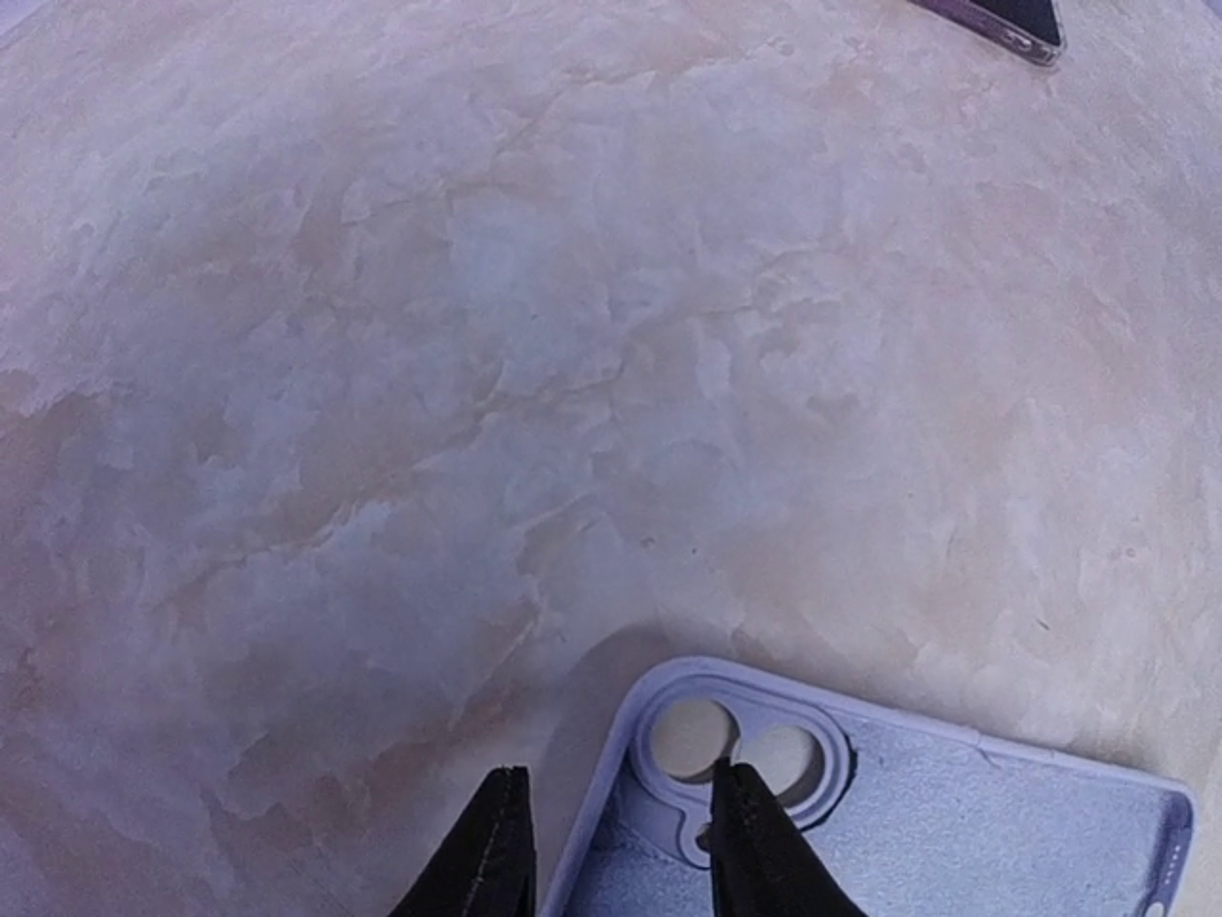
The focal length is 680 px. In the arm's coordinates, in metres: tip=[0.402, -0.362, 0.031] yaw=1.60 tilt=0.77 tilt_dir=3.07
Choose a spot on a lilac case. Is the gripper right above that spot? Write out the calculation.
Lilac case: pixel (930, 816)
Spot straight below the gripper: (610, 773)
Offset right in the image ~ 0.066 m
Offset up in the image ~ -0.017 m
Image right, in the arm's axes = (cos(yaw), sin(yaw)) = (cos(1.60), sin(1.60)) = (-0.029, 1.000)
Image up, in the arm's axes = (-sin(yaw), cos(yaw)) = (-1.000, -0.029)
Move = offset right * image right + offset up * image up = 0.066 * (-0.029, 1.000) + (-0.017) * (-1.000, -0.029) = (0.015, 0.066) m
New position = tip + move = (0.402, -0.362) + (0.015, 0.066) = (0.417, -0.296) m
Length of the move = sqrt(0.015**2 + 0.066**2) = 0.068 m
Lined up (within 0.02 m)? 0.068 >= 0.02, so no
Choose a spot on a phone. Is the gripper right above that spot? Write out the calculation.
Phone: pixel (1024, 27)
Spot straight below the gripper: (610, 773)
Offset right in the image ~ 0.156 m
Offset up in the image ~ 0.223 m
Image right, in the arm's axes = (cos(yaw), sin(yaw)) = (cos(1.60), sin(1.60)) = (-0.029, 1.000)
Image up, in the arm's axes = (-sin(yaw), cos(yaw)) = (-1.000, -0.029)
Move = offset right * image right + offset up * image up = 0.156 * (-0.029, 1.000) + 0.223 * (-1.000, -0.029) = (-0.228, 0.150) m
New position = tip + move = (0.402, -0.362) + (-0.228, 0.150) = (0.174, -0.212) m
Length of the move = sqrt((-0.228)**2 + 0.150**2) = 0.273 m
Lined up (within 0.02 m)? 0.273 >= 0.02, so no
